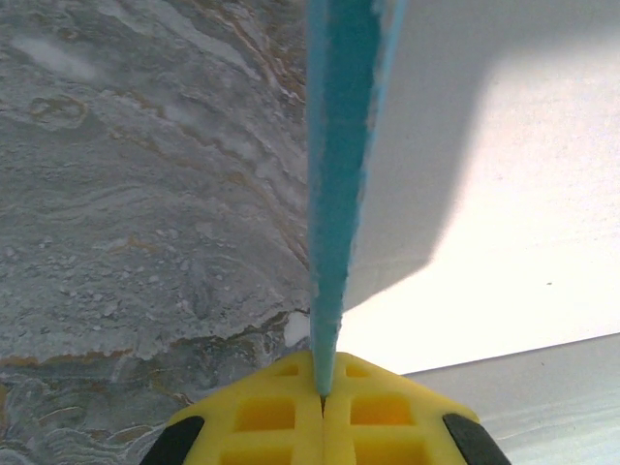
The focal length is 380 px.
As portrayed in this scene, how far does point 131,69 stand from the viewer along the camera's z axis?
0.191 metres

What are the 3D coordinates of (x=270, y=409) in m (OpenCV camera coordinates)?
(-0.008, 0.033, 0.072)

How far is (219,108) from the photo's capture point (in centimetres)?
21.1

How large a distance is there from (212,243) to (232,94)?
0.087 m

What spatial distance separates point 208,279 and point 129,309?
39 mm

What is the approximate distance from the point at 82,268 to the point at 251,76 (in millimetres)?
139

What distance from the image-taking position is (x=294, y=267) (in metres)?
0.219

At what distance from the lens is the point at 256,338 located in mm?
202

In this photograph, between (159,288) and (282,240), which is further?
(282,240)

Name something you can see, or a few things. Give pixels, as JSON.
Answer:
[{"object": "white panel", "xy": [504, 194]}]

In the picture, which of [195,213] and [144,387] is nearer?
[144,387]

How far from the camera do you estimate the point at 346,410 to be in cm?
6.7

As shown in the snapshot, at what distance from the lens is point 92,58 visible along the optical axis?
0.599ft

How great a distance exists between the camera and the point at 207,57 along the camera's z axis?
0.213 m

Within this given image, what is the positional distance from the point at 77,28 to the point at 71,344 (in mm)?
148

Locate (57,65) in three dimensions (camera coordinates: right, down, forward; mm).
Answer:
(-120, -78, 175)

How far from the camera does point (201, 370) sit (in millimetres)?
185

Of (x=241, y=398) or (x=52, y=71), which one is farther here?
(x=52, y=71)
